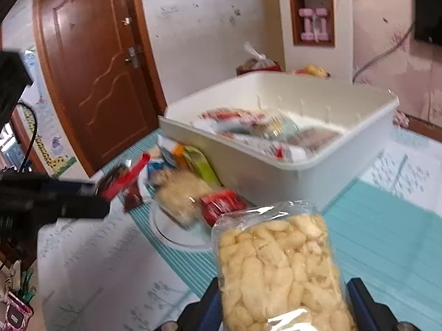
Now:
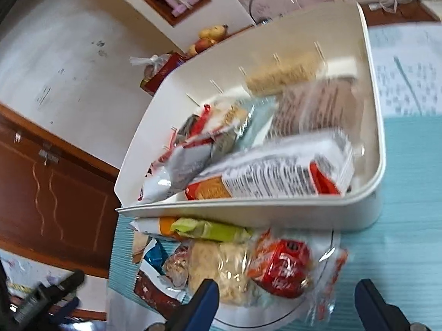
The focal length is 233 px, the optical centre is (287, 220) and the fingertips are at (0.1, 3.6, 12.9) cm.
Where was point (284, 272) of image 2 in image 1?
[220, 204]
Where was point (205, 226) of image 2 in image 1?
[201, 157]
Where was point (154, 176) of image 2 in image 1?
[205, 121]
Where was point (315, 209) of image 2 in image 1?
[261, 168]
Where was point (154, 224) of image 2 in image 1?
[173, 144]
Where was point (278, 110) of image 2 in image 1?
[296, 133]
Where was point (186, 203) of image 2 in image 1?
[203, 131]
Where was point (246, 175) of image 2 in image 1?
[247, 140]
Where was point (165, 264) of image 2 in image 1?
[155, 171]
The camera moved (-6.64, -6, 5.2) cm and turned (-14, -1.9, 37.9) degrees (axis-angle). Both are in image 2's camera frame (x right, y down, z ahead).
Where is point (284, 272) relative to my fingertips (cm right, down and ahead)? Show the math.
Same point in image 1: (220, 204)
Lens distortion: small
Corrected for the turn = (220, 204) rotated by (14, 1.9, -37.9) degrees = (212, 193)
Shift in y = 193 - 272 = -79 px
Pixels from centre = 193 - 220 = -27 px
Depth = (focal length · move down - pixels from centre · move ahead) / shift = (233 · (-6) - (-27) · 5.2) / (-79) = (-1398 - (-140.4)) / (-79) = -1257.6 / (-79) = 15.9 cm
Right of the camera = (x - centre x) · depth / focal length = (284 - 287) · 15.9 / 233 = -0.2 cm
Down from the camera = (y - centre y) · depth / focal length = (272 - 220) · 15.9 / 233 = 3.5 cm
Offset = (right, down, depth) - fingertips = (-0.2, 3.5, 15.9) - (0.1, 3.6, 12.9) = (-0.3, -0.1, 3.0) cm
Would the fingertips close on that exact spot? no
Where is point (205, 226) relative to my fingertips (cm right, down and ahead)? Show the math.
Same point in image 1: (201, 157)
Lens distortion: small
Corrected for the turn = (201, 157) rotated by (14, 1.9, -37.9) degrees = (164, 167)
Shift in y = 167 - 226 = -59 px
Pixels from centre = 167 - 220 = -53 px
Depth = (focal length · move down - pixels from centre · move ahead) / shift = (233 · (-6) - (-53) · 5.2) / (-59) = (-1398 - (-275.6)) / (-59) = -1122.4 / (-59) = 19.0 cm
Right of the camera ≈ -7.0 cm
Down from the camera ≈ 0.5 cm
Offset = (right, down, depth) - fingertips = (-7.0, 0.5, 19.0) - (0.1, 3.6, 12.9) = (-7.1, -3.1, 6.1) cm
Would the fingertips close on that exact spot? no
